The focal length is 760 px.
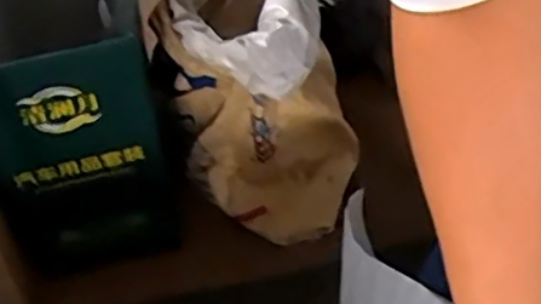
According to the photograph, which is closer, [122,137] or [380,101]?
[122,137]

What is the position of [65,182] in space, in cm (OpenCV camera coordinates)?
(-25.9, 3.8, 97.2)

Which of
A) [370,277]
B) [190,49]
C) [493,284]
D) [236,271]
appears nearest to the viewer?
[493,284]

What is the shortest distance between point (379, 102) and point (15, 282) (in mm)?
681

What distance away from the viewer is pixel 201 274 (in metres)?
1.09

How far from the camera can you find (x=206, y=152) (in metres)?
1.13

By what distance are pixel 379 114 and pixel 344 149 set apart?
0.667 feet

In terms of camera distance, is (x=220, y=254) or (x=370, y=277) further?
(x=220, y=254)

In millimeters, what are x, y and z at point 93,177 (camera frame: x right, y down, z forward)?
(-226, 32, 977)

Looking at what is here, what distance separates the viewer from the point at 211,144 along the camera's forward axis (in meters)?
1.08

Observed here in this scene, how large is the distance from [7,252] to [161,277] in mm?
221

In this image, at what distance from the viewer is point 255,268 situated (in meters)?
1.10

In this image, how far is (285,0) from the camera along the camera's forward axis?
0.91 m

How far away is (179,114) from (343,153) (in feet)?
0.84

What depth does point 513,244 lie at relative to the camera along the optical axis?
33.6 cm

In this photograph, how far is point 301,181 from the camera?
3.773 feet

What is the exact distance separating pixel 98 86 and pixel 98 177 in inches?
6.15

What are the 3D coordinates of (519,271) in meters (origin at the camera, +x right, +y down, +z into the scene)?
(0.111, 0.053, 0.338)

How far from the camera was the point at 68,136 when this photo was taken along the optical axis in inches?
36.05

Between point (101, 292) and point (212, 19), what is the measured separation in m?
0.43

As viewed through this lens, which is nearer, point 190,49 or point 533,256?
point 533,256

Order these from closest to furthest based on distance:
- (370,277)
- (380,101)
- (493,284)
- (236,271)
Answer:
1. (493,284)
2. (370,277)
3. (236,271)
4. (380,101)

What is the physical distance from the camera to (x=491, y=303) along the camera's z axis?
1.108 feet
